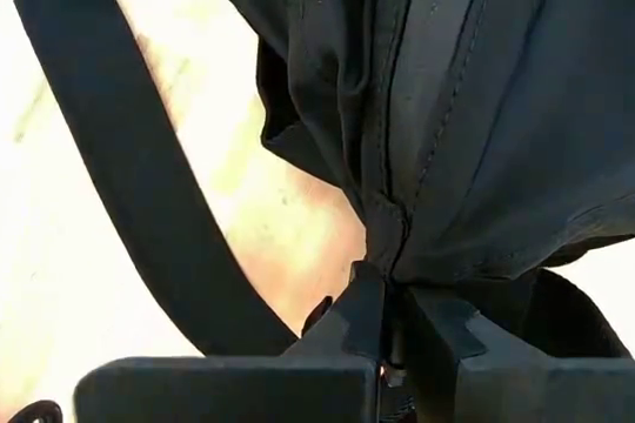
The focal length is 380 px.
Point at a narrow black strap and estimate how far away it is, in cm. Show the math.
Position in the image: (78, 31)
Opposite edges: (102, 201), (185, 157)
Size in pixels = sqrt((185 - 102)**2 + (201 - 157)**2) = 94 px
Physical size ~ 5.1 cm
Distance = focal length * physical size / size in pixels = 380 * 5.1 / 94 = 20.6 cm
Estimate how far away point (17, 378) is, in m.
0.204
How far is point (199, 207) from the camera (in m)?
0.205
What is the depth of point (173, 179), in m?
0.206
